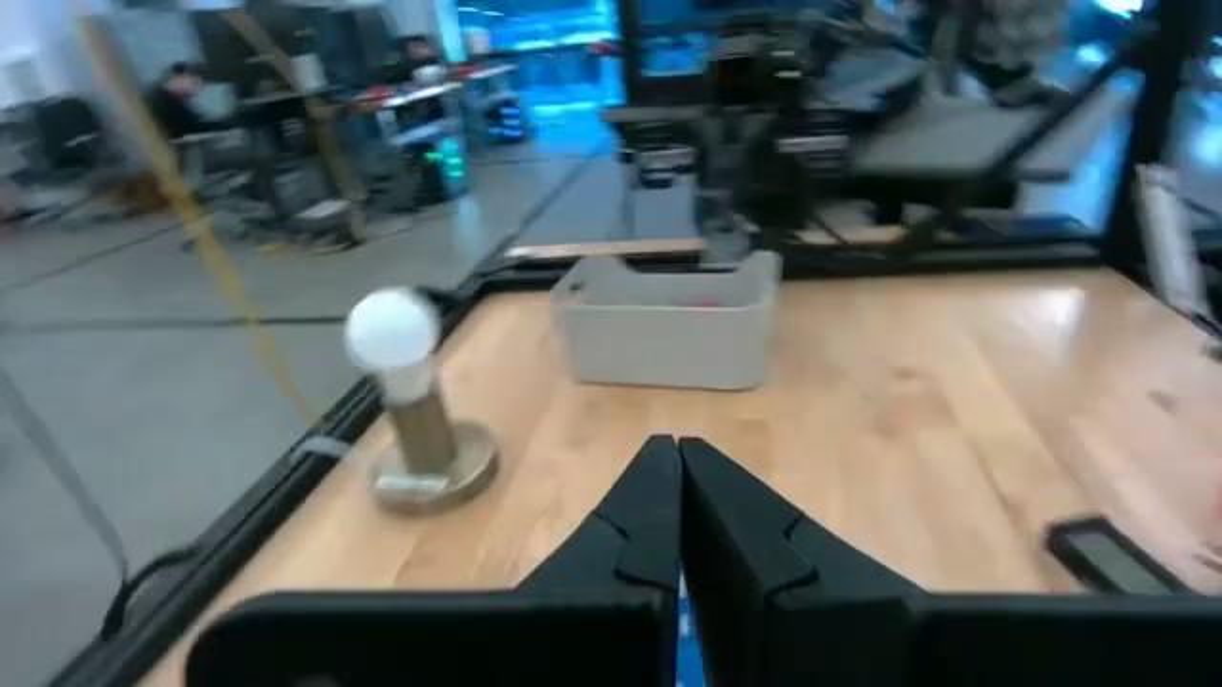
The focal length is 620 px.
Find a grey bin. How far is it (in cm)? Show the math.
Pixel: (659, 331)
Edge pixels: (554, 320), (772, 320)
Size in the image = 772 - 554 = 218 px
Actual size: about 18.8 cm
Depth = focal length * actual size / size in the image = 620 * 18.8 / 218 = 53.5 cm
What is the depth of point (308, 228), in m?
4.230
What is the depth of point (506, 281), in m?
0.810
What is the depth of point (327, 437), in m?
0.521
